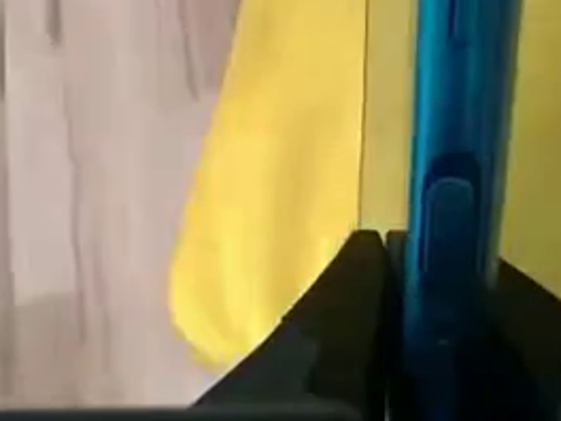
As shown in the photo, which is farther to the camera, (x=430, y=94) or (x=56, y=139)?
(x=56, y=139)

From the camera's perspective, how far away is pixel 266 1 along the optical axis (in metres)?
0.23

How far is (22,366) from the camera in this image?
31.4 centimetres

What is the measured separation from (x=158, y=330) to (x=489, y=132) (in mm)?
219

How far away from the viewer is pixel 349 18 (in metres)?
0.21

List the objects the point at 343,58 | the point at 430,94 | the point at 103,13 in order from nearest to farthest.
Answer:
the point at 430,94 → the point at 343,58 → the point at 103,13

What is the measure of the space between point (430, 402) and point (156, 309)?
205 millimetres

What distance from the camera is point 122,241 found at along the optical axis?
0.28m

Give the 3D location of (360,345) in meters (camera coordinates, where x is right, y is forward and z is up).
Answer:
(0.008, 0.068, -0.013)

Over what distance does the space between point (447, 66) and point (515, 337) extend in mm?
28

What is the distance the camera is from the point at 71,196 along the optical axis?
12.02 inches

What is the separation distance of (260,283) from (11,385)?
6.03 inches

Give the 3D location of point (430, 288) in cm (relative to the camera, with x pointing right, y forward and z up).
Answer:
(1.5, 6.9, -0.8)

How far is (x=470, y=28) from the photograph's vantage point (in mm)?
59

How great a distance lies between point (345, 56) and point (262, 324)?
0.09 m

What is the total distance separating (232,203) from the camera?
0.756 ft

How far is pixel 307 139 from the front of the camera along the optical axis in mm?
217

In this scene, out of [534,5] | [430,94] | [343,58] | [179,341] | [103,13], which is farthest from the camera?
[103,13]

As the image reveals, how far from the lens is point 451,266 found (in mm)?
68

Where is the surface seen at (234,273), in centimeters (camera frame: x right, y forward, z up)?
(-1.4, 22.7, -2.0)

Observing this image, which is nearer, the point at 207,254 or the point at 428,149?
the point at 428,149

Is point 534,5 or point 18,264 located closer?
point 534,5
